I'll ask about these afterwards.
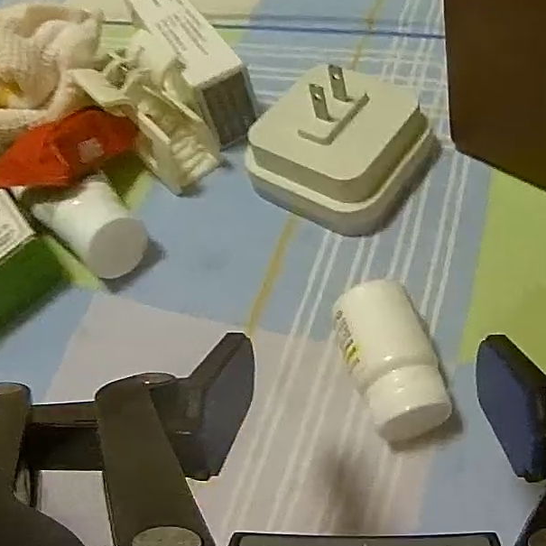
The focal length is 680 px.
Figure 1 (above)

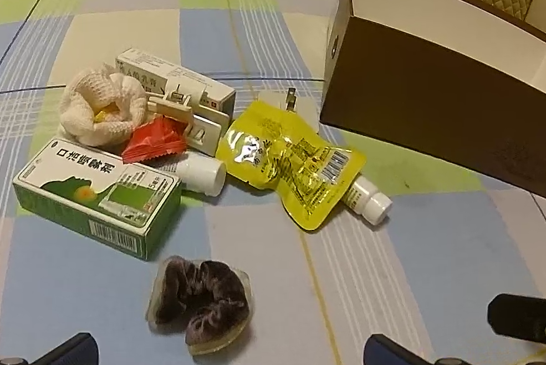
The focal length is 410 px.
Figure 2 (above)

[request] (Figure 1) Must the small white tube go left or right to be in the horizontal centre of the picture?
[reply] Left
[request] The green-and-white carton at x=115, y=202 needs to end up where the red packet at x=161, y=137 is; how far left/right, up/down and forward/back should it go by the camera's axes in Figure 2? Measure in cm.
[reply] Right by 2.6 centimetres, up by 5.0 centimetres and forward by 2.6 centimetres
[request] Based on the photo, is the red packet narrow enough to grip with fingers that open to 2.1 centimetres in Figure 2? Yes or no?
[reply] No
